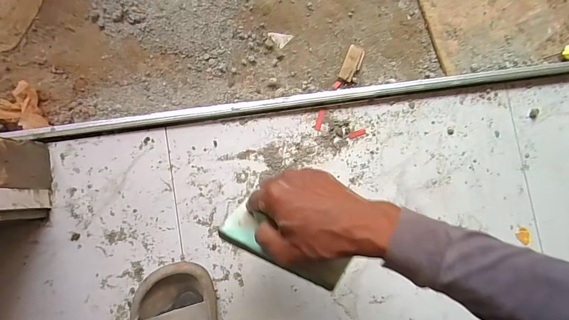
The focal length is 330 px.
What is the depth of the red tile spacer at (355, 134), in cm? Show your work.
Edge pixels: (346, 137), (366, 131)
True size ≈ 3.4 cm
Size in the image = sqrt((366 - 346)^2 + (137 - 131)^2) = 21 px
Distance = focal length * true size / size in the image = 330 * 3.4 / 21 = 53.4 cm
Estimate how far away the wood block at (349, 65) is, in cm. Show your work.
Edge pixels: (359, 46), (344, 81)
True size ≈ 7.3 cm
Size in the image = sqrt((359 - 344)^2 + (81 - 46)^2) = 38 px
Distance = focal length * true size / size in the image = 330 * 7.3 / 38 = 63.4 cm
